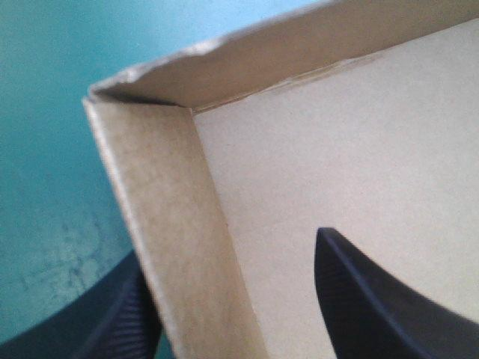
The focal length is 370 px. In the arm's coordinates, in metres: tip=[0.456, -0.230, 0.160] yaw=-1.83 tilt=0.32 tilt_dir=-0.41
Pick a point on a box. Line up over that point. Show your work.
Box: at (330, 115)
Where the gripper would land: (232, 215)
Offset right in the image ≈ 0.052 m
Offset up in the image ≈ 0.051 m
Image right, in the arm's axes = (cos(yaw), sin(yaw)) = (cos(-1.83), sin(-1.83)) = (-0.256, -0.967)
Image up, in the arm's axes = (-sin(yaw), cos(yaw)) = (0.967, -0.256)
Move = offset right * image right + offset up * image up = 0.052 * (-0.256, -0.967) + 0.051 * (0.967, -0.256) = (0.036, -0.063) m
Target = tip + move = (0.456, -0.230) + (0.036, -0.063) = (0.492, -0.293) m
Distance to move = sqrt(0.036^2 + (-0.063)^2) = 0.073 m
Lined up before moving (within 0.02 m)? 0.073 >= 0.02, so no
